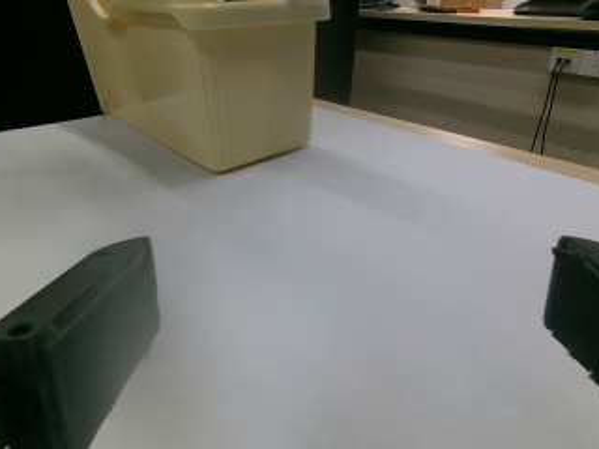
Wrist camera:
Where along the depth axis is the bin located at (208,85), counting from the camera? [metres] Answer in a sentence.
I'd say 0.362 m.
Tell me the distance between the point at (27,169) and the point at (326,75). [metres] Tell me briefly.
Somewhere around 1.008 m.
